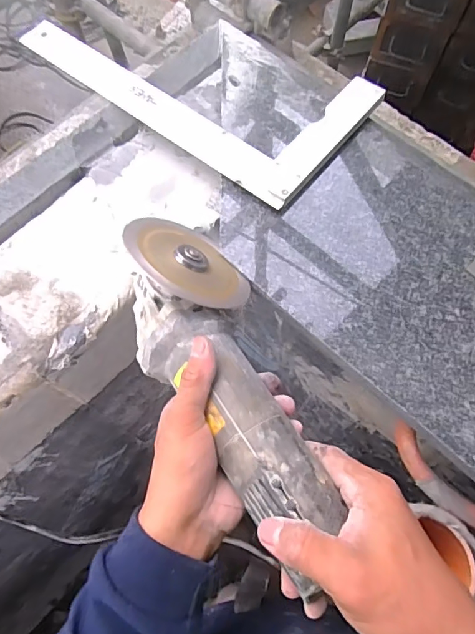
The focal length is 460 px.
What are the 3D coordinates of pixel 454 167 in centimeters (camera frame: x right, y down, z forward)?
(43.8, -30.1, 93.4)

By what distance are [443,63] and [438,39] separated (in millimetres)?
93

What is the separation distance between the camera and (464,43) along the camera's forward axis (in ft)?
4.636

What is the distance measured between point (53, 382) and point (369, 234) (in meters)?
0.307

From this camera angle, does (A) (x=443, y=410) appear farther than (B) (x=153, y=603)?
Yes

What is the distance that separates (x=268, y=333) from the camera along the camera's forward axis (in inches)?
25.88

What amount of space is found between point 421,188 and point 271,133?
0.149 m

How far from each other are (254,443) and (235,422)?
0.72 inches

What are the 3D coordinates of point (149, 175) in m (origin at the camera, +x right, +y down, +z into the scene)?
(-0.088, -0.141, 0.463)

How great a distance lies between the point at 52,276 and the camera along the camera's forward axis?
42.2 cm

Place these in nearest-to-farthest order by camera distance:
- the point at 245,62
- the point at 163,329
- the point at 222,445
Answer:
the point at 222,445 → the point at 163,329 → the point at 245,62

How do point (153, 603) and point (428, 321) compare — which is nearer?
point (153, 603)

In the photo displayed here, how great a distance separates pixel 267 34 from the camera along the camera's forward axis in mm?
973

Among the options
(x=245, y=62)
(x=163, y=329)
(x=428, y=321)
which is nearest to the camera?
(x=163, y=329)

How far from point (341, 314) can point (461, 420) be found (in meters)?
0.118

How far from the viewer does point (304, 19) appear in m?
2.226

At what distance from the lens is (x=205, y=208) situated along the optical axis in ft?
1.461

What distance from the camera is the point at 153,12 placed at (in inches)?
94.04

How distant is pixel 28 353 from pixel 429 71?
1645 millimetres

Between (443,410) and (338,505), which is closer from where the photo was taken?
(338,505)

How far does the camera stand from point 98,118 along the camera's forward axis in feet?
1.535

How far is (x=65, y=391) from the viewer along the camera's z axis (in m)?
0.449

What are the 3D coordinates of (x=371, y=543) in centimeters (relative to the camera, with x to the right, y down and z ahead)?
(7.1, 12.0, 24.5)
